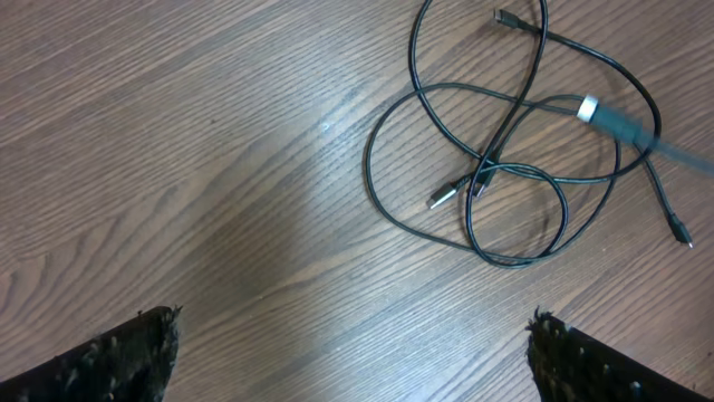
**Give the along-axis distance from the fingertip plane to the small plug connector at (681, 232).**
10 in

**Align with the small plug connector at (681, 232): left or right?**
Right

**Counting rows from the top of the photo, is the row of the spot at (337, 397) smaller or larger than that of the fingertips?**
Larger

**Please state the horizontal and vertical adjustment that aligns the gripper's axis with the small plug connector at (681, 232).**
Right 13 in, down 5 in

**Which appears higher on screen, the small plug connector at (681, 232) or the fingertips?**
The small plug connector at (681, 232)

